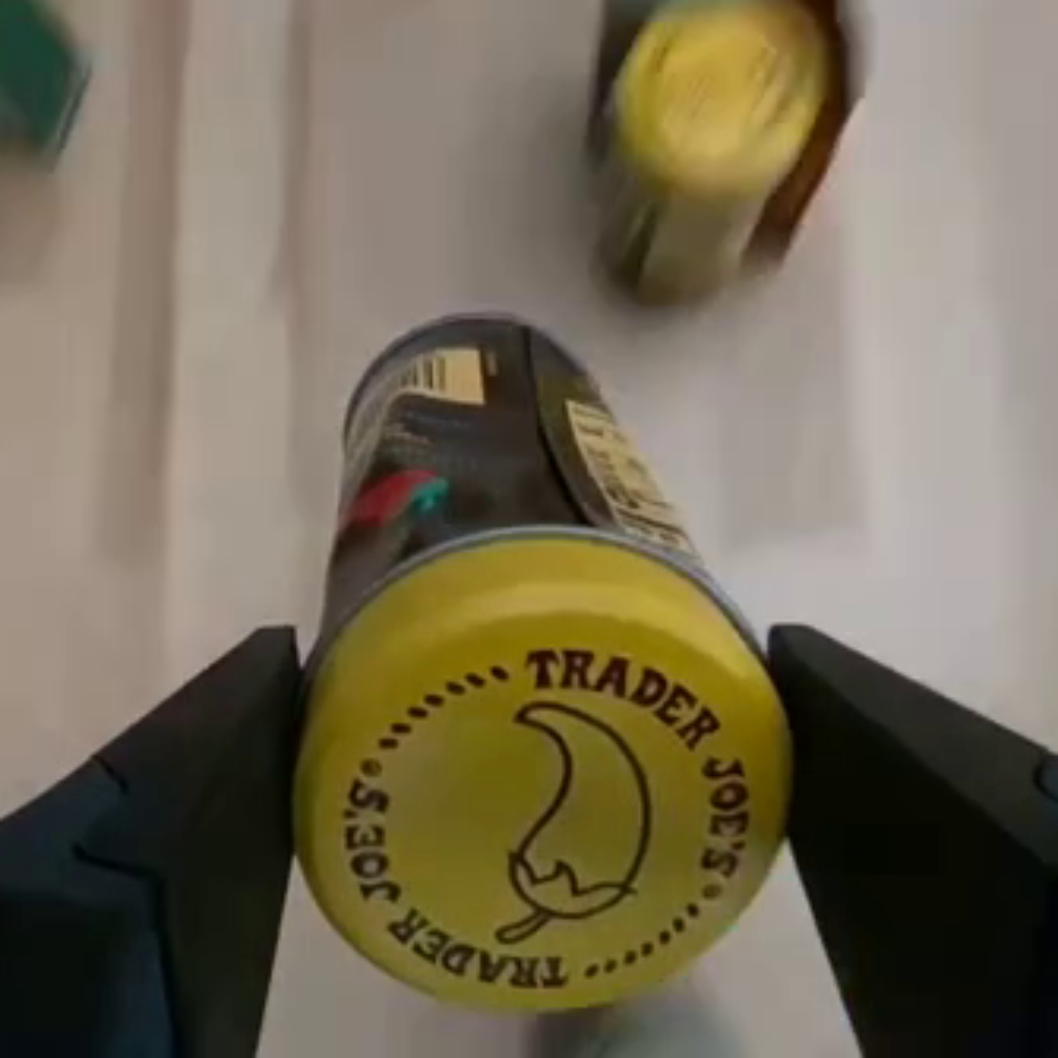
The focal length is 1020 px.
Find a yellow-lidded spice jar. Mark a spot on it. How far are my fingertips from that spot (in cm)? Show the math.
Where the fingertips would meet: pixel (539, 668), depth ≈ 10.9 cm
Yellow-lidded spice jar: pixel (529, 696), depth ≈ 8.8 cm
Forward = object depth - fingertip depth = 8.8 - 10.9 = -2.1 cm
Right of the fingertips ≈ -0.3 cm
Down from the fingertips ≈ -0.1 cm
Total distance = √(forward² + right² + down²) = √((-2.1)² + (-0.3)² + (-0.1)²) = 2.1 cm
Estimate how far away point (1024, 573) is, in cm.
32.7
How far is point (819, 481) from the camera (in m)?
0.336
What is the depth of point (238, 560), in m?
0.347
